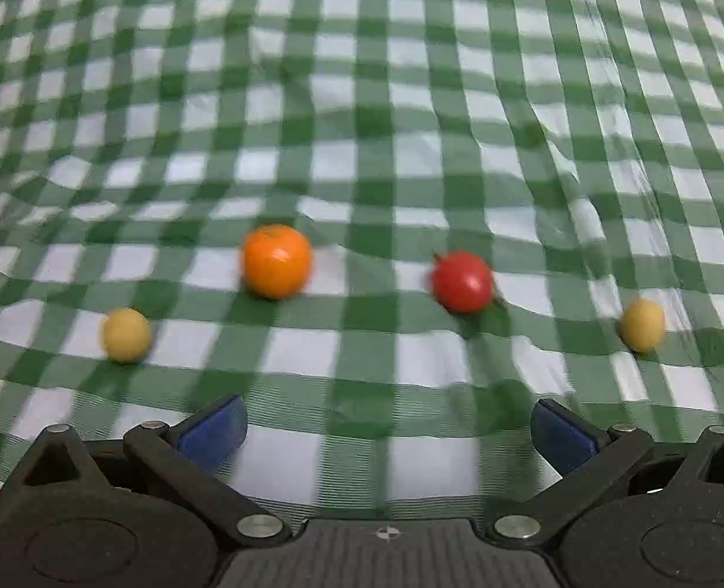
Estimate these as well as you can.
The checked cloth seen at 394,82: more than 20 cm from the lens or not? (yes/no) yes
Give an estimate of the distance between the spot at pixel 358,72 and the checked cloth seen at 394,82. 3.0 cm
what's the real distance the spot at pixel 625,478 to the spot at pixel 259,393 13.6 cm
I need the actual distance from the spot at pixel 410,331 to the spot at pixel 518,191, not the on-screen one. 14.5 cm
